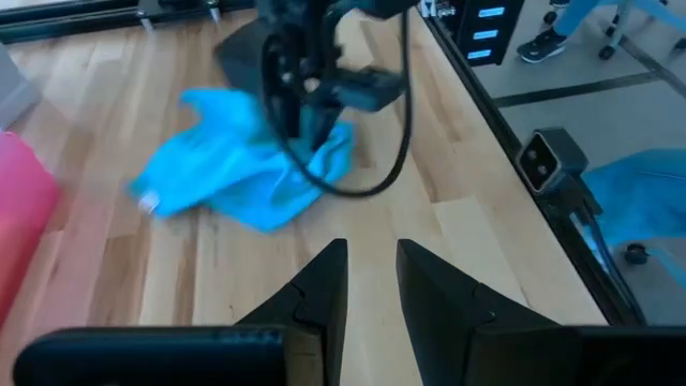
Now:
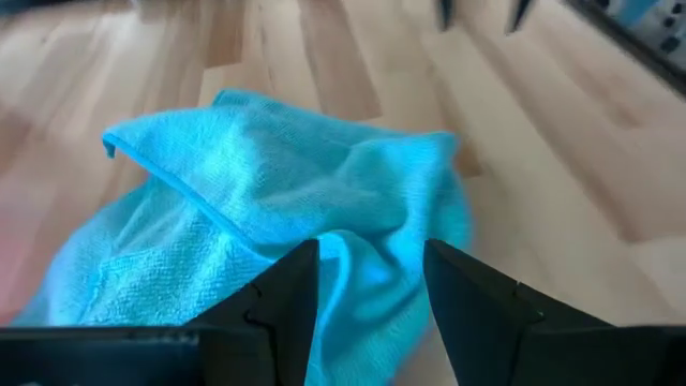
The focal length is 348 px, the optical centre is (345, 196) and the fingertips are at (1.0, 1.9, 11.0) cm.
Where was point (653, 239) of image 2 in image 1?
[445, 200]
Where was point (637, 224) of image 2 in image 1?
[441, 193]
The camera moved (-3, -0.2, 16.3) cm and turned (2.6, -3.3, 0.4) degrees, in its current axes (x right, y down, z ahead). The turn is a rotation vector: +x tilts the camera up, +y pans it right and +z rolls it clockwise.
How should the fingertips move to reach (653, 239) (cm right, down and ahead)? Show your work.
In image 1: (445, 200)
Lens distortion: small
Without the rotation = (445, 200) rotated by (-2.6, 3.3, -0.4) degrees = (467, 215)
Disparity in x = 467 - 653 = -186 px
Pixels from centre = 467 - 345 = 122 px
Depth = (focal length * move right - pixels from centre * move ahead) / disparity = (348 * (-3) - 122 * 16.3) / (-186) = (-1044 - 1988.6) / (-186) = -3032.6 / (-186) = 16.3 cm
Right of the camera: about 14.6 cm
Down from the camera: about 2.1 cm
From the fingertips = (right, down, depth) - fingertips = (14.6, 2.1, 16.3) - (1.0, 1.9, 11.0) = (13.6, 0.2, 5.3) cm
Between the fingers? no
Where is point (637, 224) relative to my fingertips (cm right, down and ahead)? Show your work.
In image 1: (441, 193)
Lens distortion: small
Without the rotation = (441, 193) rotated by (-2.6, 3.3, -0.4) degrees = (463, 208)
Disparity in x = 463 - 637 = -174 px
Pixels from centre = 463 - 345 = 118 px
Depth = (focal length * move right - pixels from centre * move ahead) / disparity = (348 * (-3) - 118 * 16.3) / (-174) = (-1044 - 1923.4) / (-174) = -2967.4 / (-174) = 17.1 cm
Right of the camera = (x - centre x) * depth / focal length = (637 - 345) * 17.1 / 348 = 14.3 cm
Down from the camera = (y - centre y) * depth / focal length = (224 - 196) * 17.1 / 348 = 1.4 cm
From the fingertips = (right, down, depth) - fingertips = (14.3, 1.4, 17.1) - (1.0, 1.9, 11.0) = (13.3, -0.5, 6.1) cm
Between the fingers? no
